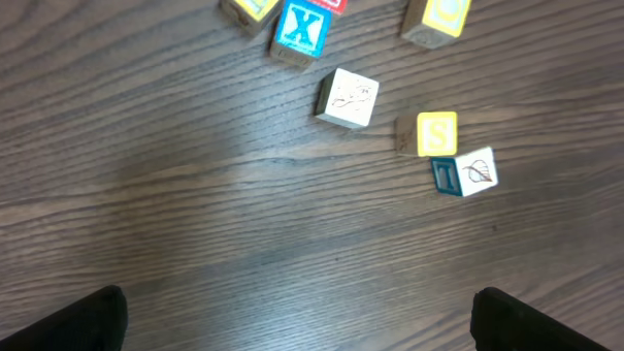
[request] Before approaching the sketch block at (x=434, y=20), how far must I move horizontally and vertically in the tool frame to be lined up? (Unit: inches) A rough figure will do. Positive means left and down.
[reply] [-4, -3]
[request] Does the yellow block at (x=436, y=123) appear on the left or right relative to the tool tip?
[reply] right
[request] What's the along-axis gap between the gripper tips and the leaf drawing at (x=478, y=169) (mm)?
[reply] 150
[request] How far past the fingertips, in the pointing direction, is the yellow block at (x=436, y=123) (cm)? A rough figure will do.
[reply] 15
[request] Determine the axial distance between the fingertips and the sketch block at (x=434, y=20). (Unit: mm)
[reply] 177
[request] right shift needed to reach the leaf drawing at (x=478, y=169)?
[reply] yes
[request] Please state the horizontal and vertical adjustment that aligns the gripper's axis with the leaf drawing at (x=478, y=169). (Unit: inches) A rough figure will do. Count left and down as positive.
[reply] [-5, 1]
